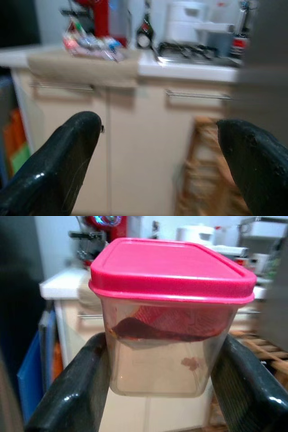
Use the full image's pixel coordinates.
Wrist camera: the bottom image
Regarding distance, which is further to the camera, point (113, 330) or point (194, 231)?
point (194, 231)

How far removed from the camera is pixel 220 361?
0.081m

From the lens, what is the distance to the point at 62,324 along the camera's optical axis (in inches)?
21.69

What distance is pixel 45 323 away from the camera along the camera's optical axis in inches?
19.41

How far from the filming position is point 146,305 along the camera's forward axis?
6.1 centimetres

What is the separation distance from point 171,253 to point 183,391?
72mm

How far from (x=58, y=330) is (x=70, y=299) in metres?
0.109

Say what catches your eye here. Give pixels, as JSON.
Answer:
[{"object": "clear plastic container", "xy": [166, 346]}]

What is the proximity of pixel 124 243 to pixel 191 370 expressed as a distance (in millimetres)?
82

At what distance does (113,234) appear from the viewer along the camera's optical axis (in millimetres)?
827

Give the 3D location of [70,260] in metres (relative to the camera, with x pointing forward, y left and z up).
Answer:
(0.970, 0.395, 0.340)

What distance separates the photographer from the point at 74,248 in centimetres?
95.2

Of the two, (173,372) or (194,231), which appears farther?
(194,231)

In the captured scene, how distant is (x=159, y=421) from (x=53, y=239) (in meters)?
1.042

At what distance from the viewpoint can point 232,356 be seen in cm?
7.1

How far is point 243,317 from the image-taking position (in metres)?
0.708

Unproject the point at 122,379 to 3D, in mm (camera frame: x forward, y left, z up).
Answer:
(92, 11, -28)

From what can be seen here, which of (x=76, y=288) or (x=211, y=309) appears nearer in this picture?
(x=211, y=309)
